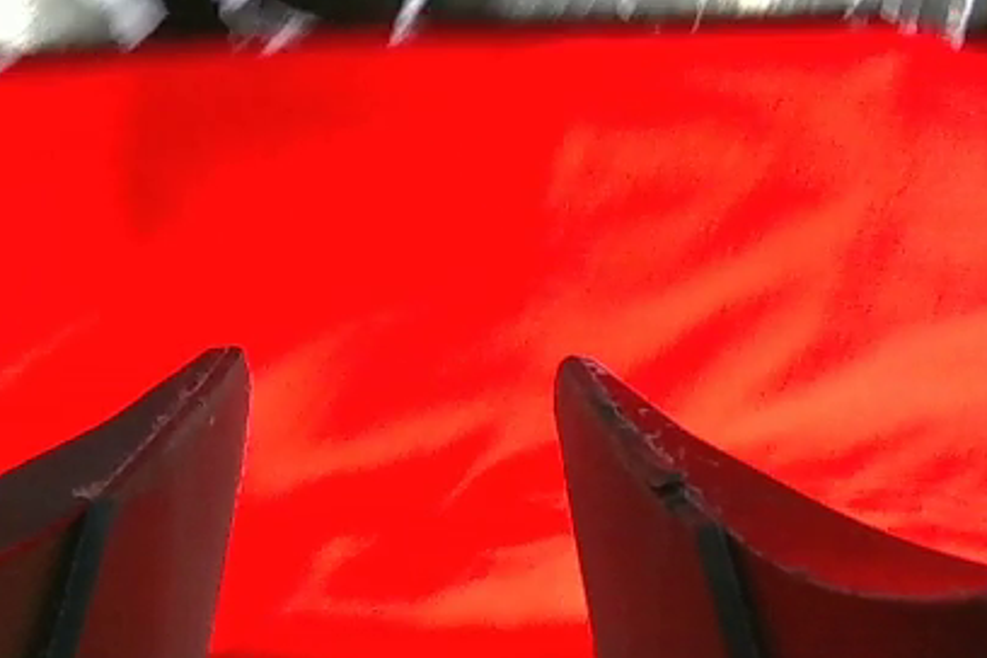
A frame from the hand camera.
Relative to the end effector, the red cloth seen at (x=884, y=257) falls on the right.
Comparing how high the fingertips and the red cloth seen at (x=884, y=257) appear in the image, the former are lower.
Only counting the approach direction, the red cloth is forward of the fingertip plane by 1.4 inches.
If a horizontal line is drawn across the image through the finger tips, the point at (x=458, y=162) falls above it.
